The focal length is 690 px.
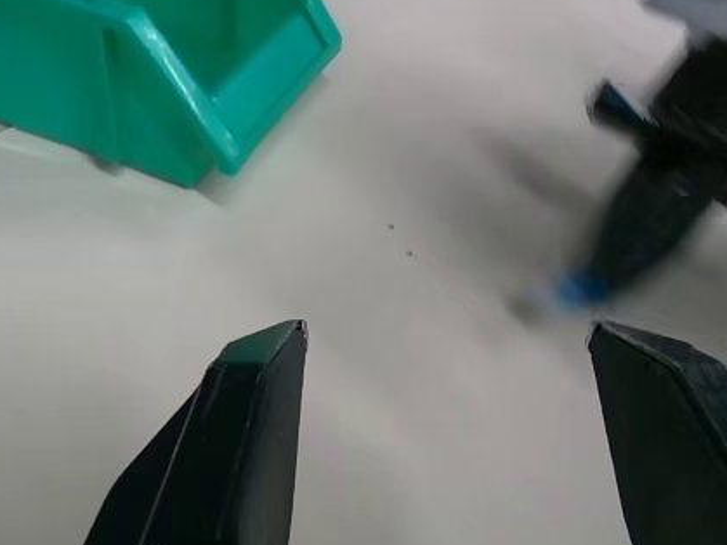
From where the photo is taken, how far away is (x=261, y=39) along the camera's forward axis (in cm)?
33.1

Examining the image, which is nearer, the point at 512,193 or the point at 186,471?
the point at 186,471

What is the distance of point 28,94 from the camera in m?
0.273

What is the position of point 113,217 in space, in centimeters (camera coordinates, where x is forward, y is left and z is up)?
(27.1, 9.6, 2.1)

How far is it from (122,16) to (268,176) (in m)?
0.092

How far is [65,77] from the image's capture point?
0.849ft

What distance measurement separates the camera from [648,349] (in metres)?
0.084

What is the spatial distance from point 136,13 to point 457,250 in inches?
5.84

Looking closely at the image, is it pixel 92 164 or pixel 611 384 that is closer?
pixel 611 384

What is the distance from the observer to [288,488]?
86 millimetres

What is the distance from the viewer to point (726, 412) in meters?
0.069

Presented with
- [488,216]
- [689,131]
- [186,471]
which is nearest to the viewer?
[186,471]

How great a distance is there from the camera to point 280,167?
31.1 centimetres

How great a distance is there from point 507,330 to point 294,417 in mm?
181

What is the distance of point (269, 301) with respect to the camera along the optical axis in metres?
0.252

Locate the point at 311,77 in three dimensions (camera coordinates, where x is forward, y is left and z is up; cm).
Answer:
(31.5, 2.3, 8.8)

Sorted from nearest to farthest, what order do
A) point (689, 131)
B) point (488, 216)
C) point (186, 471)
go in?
1. point (186, 471)
2. point (689, 131)
3. point (488, 216)

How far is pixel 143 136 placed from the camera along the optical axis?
10.64 inches

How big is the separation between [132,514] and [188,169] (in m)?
0.228

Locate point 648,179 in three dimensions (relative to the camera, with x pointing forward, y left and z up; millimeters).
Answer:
(248, -103, 34)

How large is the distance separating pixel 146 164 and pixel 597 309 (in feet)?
0.627

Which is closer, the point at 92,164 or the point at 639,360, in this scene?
the point at 639,360
